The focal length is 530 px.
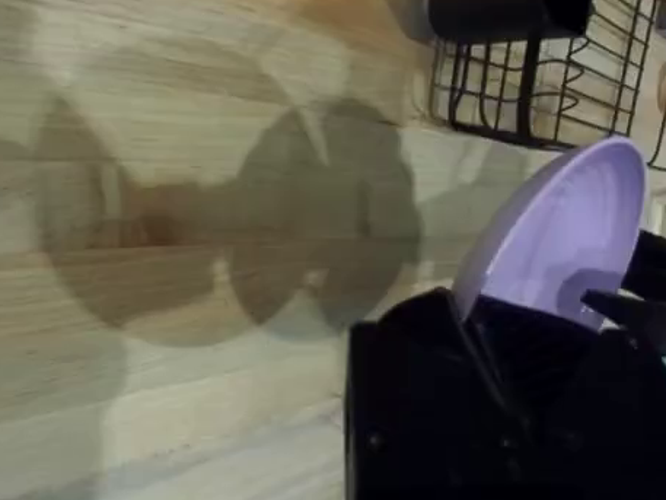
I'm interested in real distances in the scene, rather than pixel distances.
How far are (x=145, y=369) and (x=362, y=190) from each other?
0.204 metres

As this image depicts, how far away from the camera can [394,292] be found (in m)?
0.466

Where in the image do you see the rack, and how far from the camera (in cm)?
(531,80), 36.5 cm

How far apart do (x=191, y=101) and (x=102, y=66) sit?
0.051 metres

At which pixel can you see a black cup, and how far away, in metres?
(502, 13), 0.327 metres

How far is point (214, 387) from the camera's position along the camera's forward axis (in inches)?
14.32

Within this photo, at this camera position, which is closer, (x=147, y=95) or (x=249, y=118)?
(x=147, y=95)

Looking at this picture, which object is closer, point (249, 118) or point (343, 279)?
point (249, 118)

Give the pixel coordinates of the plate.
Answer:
(560,232)

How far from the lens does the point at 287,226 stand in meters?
0.376

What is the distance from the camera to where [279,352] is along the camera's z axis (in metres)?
0.394

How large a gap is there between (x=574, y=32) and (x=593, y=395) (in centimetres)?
27.2

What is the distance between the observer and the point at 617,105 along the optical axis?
0.666 metres

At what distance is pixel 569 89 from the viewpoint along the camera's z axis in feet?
1.923

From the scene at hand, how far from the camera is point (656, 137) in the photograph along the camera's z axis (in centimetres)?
78.0

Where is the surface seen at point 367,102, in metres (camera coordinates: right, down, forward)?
(0.026, -0.111, 0.401)

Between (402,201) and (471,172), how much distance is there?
9.6cm

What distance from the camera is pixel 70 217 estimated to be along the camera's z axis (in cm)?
28.2

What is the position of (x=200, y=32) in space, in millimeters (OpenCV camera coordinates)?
(-76, -125, 307)

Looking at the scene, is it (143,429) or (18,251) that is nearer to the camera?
(18,251)
